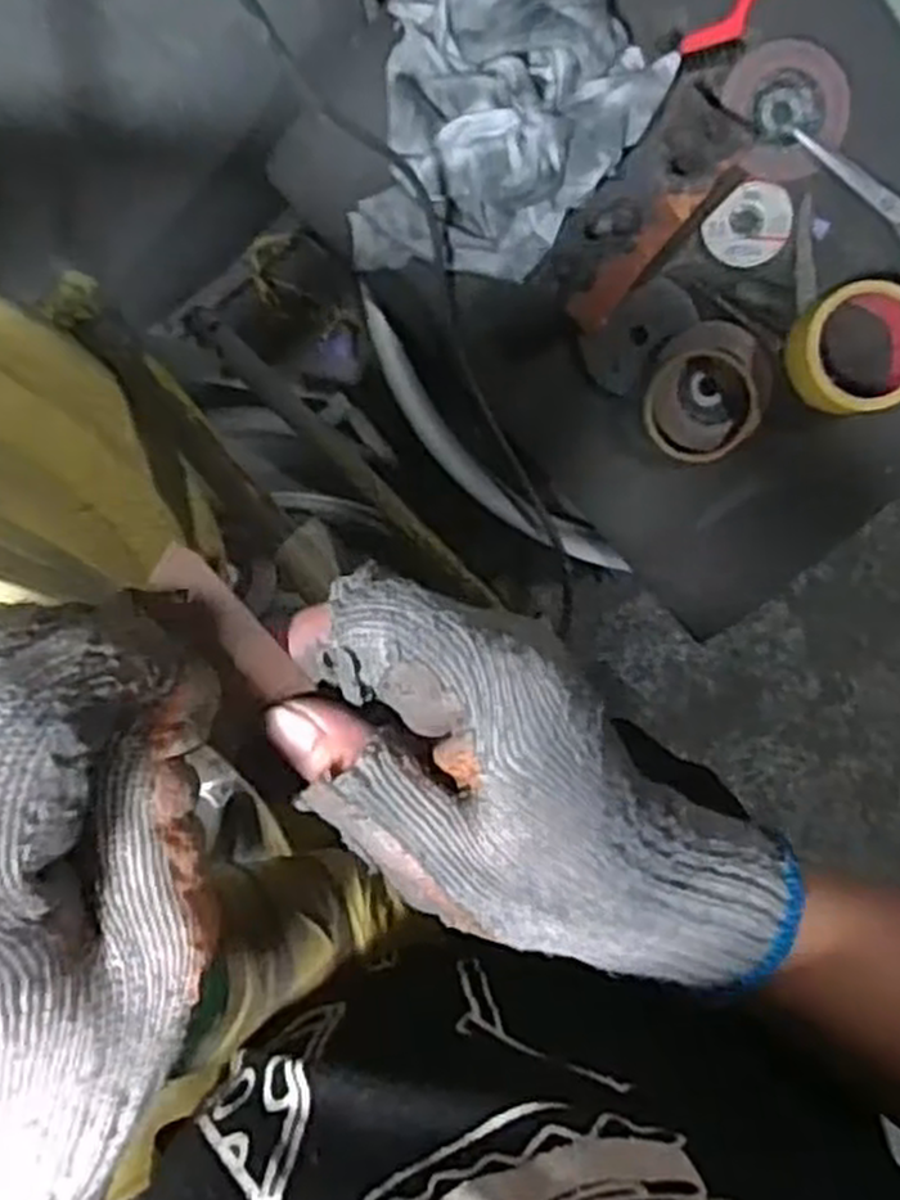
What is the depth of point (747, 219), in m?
0.746
